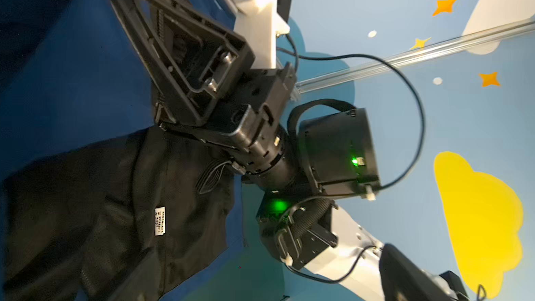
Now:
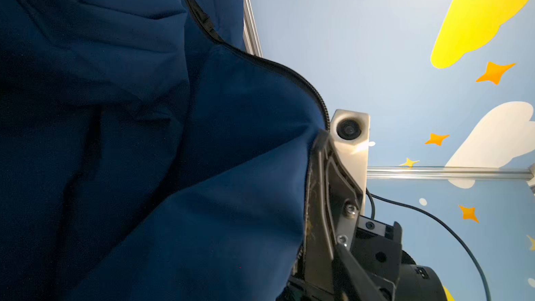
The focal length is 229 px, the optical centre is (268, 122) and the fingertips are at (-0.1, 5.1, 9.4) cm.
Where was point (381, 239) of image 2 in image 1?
[261, 78]
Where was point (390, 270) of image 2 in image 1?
[258, 98]
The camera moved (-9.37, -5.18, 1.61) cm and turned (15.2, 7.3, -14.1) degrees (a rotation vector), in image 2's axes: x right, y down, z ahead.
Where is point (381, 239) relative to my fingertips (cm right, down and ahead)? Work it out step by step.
Match in image 1: (261, 78)
Lens distortion: small
With the camera's turn undone = (261, 78) rotated by (-15.2, -7.3, 14.1) degrees = (235, 135)
Parallax in x = 235 - 381 = -146 px
Pixels from centre = 235 - 268 = -33 px
Depth = (focal length * move right - pixels from centre * move ahead) / parallax = (229 * (-9.37) - (-33) * 1.61) / (-146) = (-2145.73 - (-53.13)) / (-146) = -2092.6 / (-146) = 14.3 cm
Right of the camera ≈ 7.1 cm
Down from the camera ≈ 6.8 cm
Offset = (right, down, depth) - fingertips = (7.1, 6.8, 14.3) - (-0.1, 5.1, 9.4) = (7.2, 1.7, 4.9) cm
Between the fingers? no
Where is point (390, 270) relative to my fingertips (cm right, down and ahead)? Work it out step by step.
Match in image 1: (258, 98)
Lens distortion: small
With the camera's turn undone = (258, 98) rotated by (-15.2, -7.3, 14.1) degrees = (227, 153)
Parallax in x = 227 - 390 = -163 px
Pixels from centre = 227 - 268 = -41 px
Depth = (focal length * move right - pixels from centre * move ahead) / parallax = (229 * (-9.37) - (-41) * 1.61) / (-163) = (-2145.73 - (-66.01)) / (-163) = -2079.72 / (-163) = 12.8 cm
Right of the camera ≈ 6.8 cm
Down from the camera ≈ 7.6 cm
Offset = (right, down, depth) - fingertips = (6.8, 7.6, 12.8) - (-0.1, 5.1, 9.4) = (6.9, 2.5, 3.4) cm
Between the fingers? no
